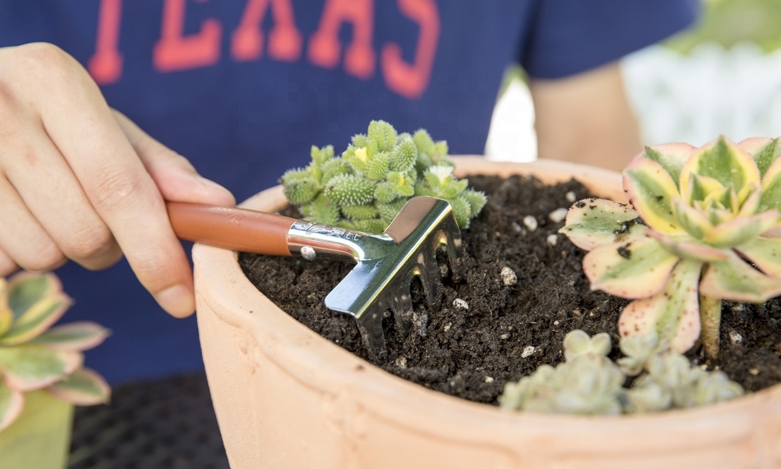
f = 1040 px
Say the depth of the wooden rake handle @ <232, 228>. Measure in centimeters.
34.6 cm

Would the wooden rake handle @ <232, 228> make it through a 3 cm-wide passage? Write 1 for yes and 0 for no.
1

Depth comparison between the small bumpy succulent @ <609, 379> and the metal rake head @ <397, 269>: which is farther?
the metal rake head

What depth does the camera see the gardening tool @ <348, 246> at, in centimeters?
32.6 cm

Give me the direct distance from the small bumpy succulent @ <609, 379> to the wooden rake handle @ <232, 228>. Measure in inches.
5.6 in

